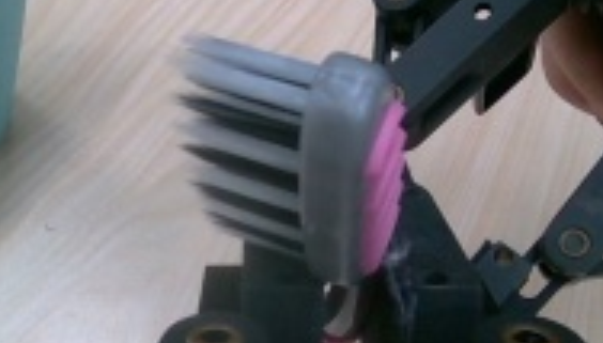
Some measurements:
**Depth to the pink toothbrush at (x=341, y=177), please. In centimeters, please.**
6.8 cm

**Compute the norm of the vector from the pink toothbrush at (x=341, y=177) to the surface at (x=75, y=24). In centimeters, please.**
28.0 cm

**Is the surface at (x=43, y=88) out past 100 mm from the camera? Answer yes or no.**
yes

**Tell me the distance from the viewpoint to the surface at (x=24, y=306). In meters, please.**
0.228 m

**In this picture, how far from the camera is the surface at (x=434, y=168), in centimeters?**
33.6 cm

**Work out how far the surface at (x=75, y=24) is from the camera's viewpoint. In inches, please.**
12.5 in

